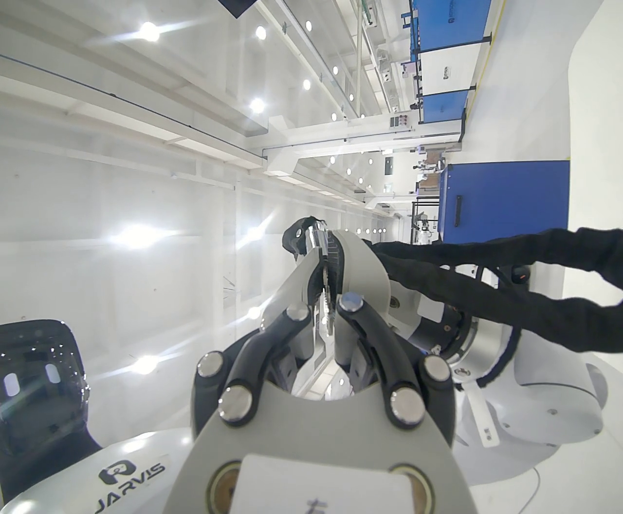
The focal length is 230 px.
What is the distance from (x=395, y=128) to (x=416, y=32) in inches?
71.24

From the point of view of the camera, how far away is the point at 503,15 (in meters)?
2.567

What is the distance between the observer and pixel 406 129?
4895mm

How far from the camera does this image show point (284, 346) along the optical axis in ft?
0.273

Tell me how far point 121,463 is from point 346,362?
32.9 cm

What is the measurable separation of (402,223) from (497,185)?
607.6 cm

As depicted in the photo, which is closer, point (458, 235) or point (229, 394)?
point (229, 394)

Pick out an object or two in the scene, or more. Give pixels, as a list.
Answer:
- key (312, 238)

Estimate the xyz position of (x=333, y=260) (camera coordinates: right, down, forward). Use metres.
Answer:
(0.009, 0.007, 0.125)

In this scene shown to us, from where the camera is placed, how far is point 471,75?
385.4cm

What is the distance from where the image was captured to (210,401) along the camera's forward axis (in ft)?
0.218

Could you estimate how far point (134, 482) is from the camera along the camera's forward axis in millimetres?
211

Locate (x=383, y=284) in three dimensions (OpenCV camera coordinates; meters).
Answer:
(0.032, 0.017, 0.115)

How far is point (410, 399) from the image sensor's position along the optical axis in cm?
6.1

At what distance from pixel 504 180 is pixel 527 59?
2247 mm

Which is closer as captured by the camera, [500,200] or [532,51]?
[500,200]

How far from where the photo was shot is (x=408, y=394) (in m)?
0.062

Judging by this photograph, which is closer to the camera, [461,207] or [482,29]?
[461,207]
